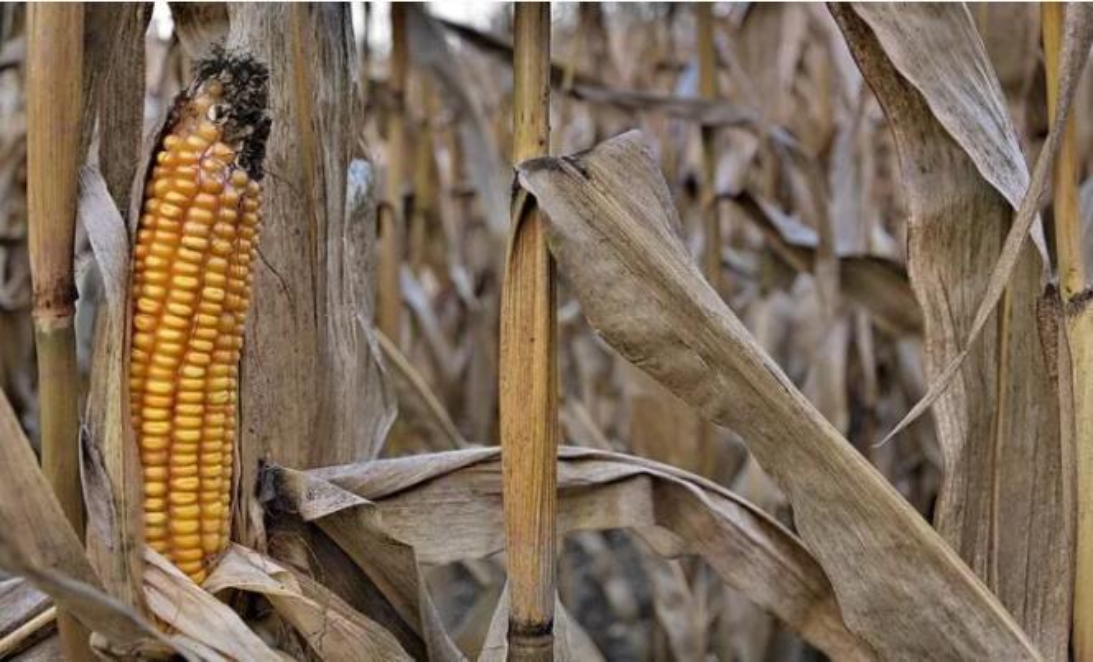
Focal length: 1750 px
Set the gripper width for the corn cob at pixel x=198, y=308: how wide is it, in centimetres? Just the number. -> 4.0
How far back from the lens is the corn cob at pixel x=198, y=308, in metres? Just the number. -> 0.643
